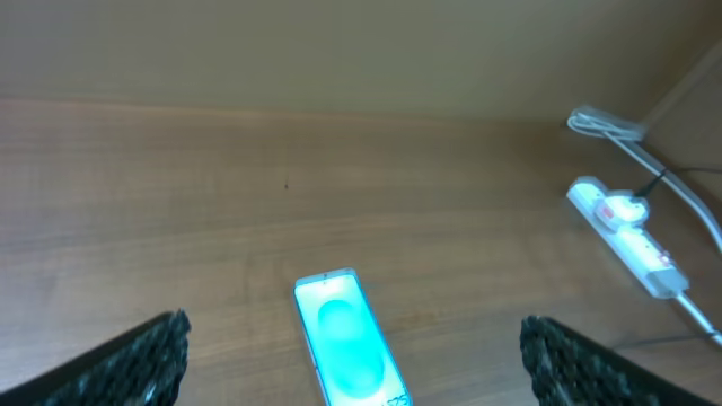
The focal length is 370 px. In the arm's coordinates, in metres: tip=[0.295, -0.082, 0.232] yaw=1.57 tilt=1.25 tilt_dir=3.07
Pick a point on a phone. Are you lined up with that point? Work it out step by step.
Phone: at (357, 370)
Where the gripper would land if lowered straight down: below the image
Offset right in the image ≈ 0.054 m
Offset up in the image ≈ 0.081 m
Image right, in the arm's axes = (cos(yaw), sin(yaw)) = (cos(1.57), sin(1.57)) = (0.001, 1.000)
Image up, in the arm's axes = (-sin(yaw), cos(yaw)) = (-1.000, 0.001)
Move = offset right · image right + offset up · image up = 0.054 · (0.001, 1.000) + 0.081 · (-1.000, 0.001) = (-0.081, 0.054) m
Target = tip + move = (0.295, -0.082) + (-0.081, 0.054) = (0.214, -0.028) m
Length of the move = √((-0.081)² + 0.054²) = 0.097 m
Lined up (within 0.02 m)? 0.097 ≥ 0.02, so no
